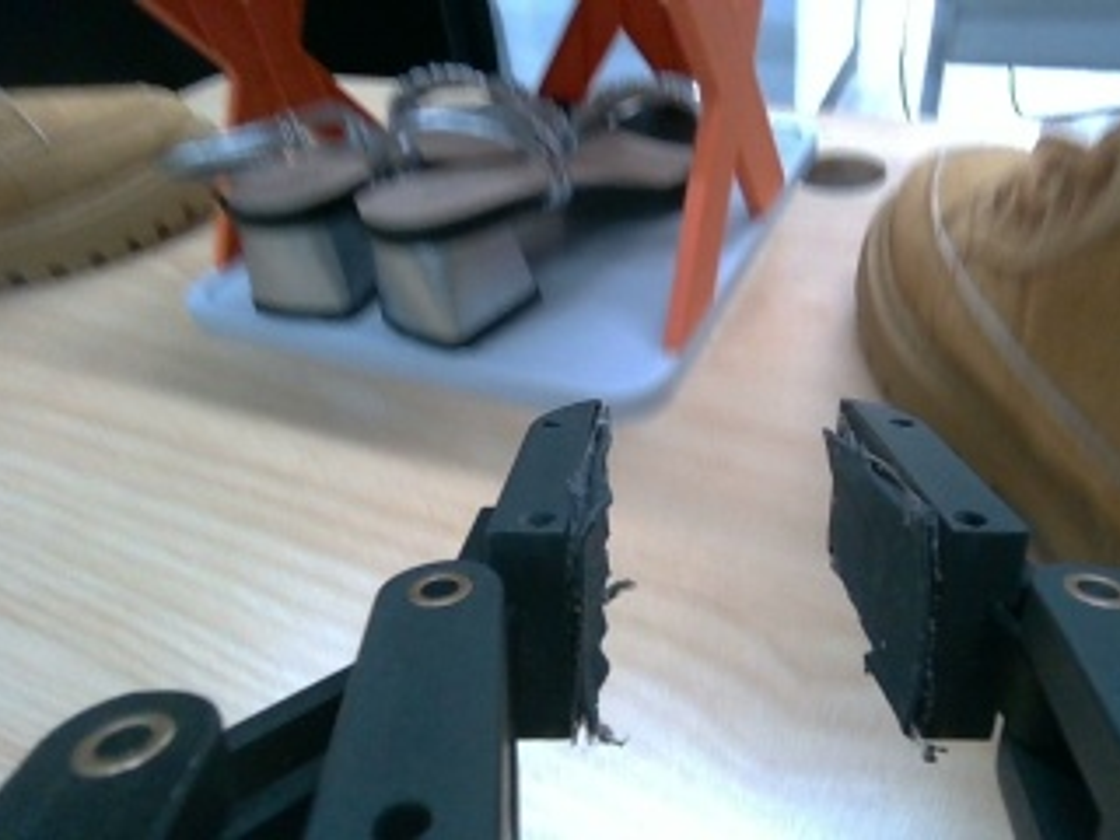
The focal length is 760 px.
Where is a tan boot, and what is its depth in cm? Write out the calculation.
Position in the image: (47, 197)
Edge pixels: (63, 89), (63, 271)
Apparent size = 271 − 89 = 182 px
Real size ≈ 9.8 cm
Depth = focal length × real size / apparent size = 760 × 9.8 / 182 = 40.9 cm
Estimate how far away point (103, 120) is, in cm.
39.3
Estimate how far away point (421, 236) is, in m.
0.268
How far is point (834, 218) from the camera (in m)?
0.369
